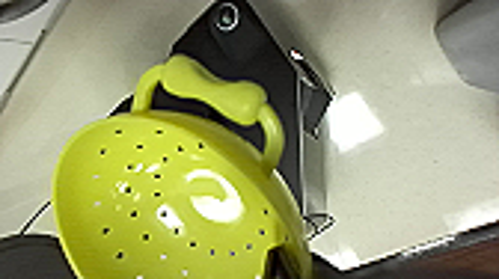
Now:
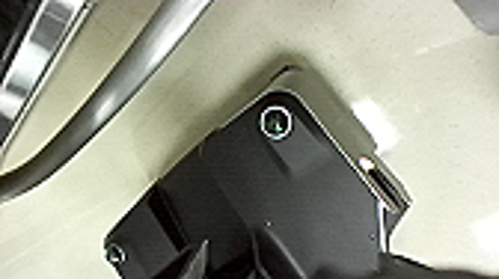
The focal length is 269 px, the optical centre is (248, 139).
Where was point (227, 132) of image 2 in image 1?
[193, 31]
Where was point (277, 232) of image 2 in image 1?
hidden
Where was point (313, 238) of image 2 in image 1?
hidden
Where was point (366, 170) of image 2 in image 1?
[295, 57]
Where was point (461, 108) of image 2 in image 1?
[393, 38]
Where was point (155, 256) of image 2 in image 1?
hidden
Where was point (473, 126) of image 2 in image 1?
[402, 53]
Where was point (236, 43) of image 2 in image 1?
out of view
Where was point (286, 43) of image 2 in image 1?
out of view
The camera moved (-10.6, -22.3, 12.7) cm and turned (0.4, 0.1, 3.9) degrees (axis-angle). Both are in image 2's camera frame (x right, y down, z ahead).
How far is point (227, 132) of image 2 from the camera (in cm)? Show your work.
In image 1: (193, 31)
Lens distortion: small
With the camera's turn undone = (193, 31) rotated by (-0.4, -0.1, -3.9) degrees = (186, 37)
Disparity in y = 37 − 132 = -95 px
Pixels from centre = 37 − 139 = -102 px
Depth = (focal length × move down − pixels from centre × move ahead) ÷ disparity = (269 × (-22.3) − (-102) × 12.7) ÷ (-95) = (-5998.7 − (-1295.4)) ÷ (-95) = -4703.3 ÷ (-95) = 49.5 cm
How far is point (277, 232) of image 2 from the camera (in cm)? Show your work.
In image 1: hidden, so can't triangulate
Estimated depth ≈ 48.0 cm
